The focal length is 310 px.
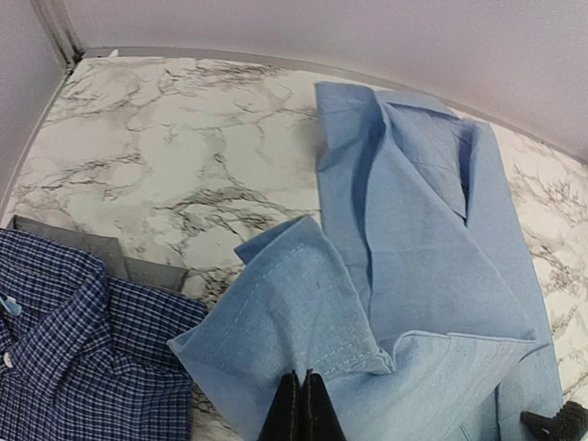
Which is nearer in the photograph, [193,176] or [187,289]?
[187,289]

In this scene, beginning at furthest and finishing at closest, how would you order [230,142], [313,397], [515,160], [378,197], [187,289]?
[515,160]
[230,142]
[378,197]
[187,289]
[313,397]

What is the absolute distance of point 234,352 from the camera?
0.100 m

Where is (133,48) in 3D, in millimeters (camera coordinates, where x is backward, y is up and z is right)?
(-345, 252, -235)

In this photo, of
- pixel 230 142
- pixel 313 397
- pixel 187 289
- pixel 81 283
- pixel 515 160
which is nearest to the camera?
pixel 313 397

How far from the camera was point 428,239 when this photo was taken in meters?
0.278

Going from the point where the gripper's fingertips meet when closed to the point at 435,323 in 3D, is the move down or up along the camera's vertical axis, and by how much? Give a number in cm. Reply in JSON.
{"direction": "down", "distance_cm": 3.4}

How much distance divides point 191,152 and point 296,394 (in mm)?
276

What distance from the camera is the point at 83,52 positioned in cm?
35.0

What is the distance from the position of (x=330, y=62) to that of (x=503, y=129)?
28.3 centimetres

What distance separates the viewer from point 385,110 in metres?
0.307

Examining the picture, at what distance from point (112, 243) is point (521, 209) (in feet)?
1.545

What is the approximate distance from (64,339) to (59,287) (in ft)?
0.147

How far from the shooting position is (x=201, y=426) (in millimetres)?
214

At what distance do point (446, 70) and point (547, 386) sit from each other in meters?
0.424

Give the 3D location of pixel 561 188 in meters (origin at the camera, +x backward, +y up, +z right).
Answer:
(-0.375, 0.061, 0.423)

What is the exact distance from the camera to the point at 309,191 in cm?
30.1

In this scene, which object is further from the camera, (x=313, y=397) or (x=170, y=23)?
(x=170, y=23)

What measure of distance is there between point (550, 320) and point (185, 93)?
0.532 metres

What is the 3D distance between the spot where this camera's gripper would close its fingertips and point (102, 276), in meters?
0.168

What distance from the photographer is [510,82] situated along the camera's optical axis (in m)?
0.341

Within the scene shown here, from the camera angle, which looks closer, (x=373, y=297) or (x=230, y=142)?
(x=373, y=297)

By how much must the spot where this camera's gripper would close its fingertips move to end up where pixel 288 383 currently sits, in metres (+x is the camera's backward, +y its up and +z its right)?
(0.010, 0.007, -0.004)

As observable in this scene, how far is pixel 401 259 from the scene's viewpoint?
0.273 metres

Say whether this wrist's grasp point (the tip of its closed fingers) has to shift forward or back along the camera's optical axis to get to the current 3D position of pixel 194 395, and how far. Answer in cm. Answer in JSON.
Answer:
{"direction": "forward", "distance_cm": 13.0}

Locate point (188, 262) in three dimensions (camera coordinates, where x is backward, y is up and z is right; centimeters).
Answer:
(-26.1, -3.1, -9.8)

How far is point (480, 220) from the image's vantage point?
30.8 cm
